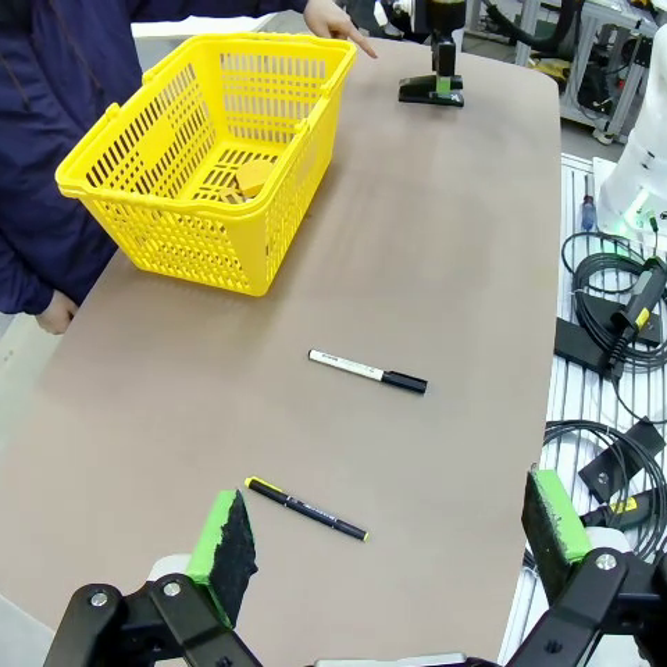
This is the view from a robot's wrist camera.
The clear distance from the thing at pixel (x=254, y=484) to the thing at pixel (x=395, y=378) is 0.148 m.
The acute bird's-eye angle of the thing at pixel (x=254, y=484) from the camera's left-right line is 26°.
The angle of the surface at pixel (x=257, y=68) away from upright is 10°.
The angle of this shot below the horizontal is 59°.
